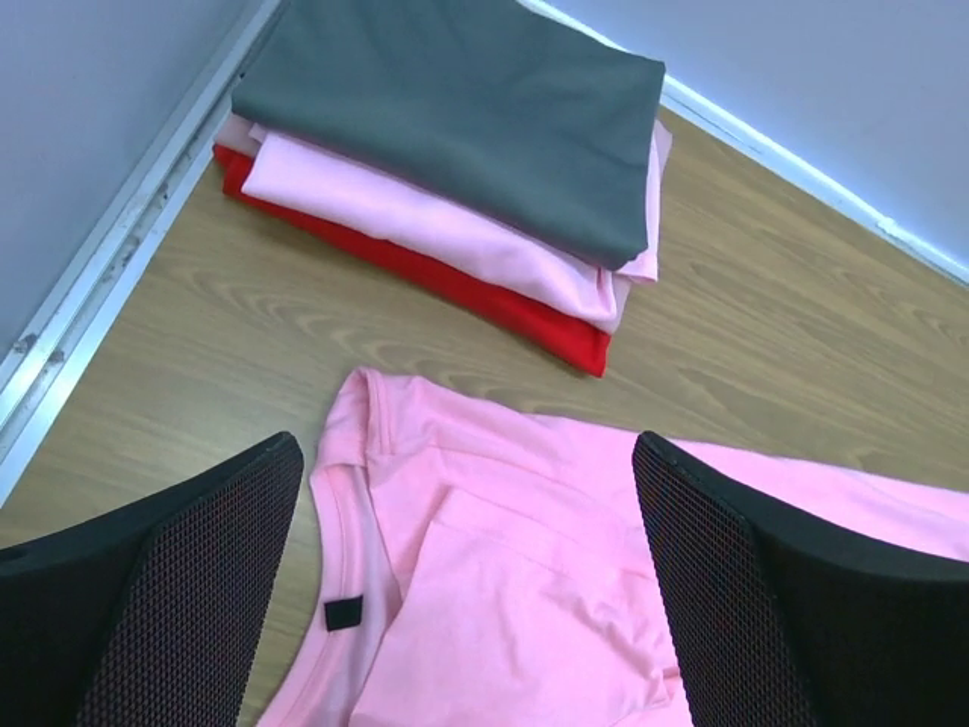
forward gap from the gripper tips along the gripper's axis to the pink cloth at 482,523	0.08 m
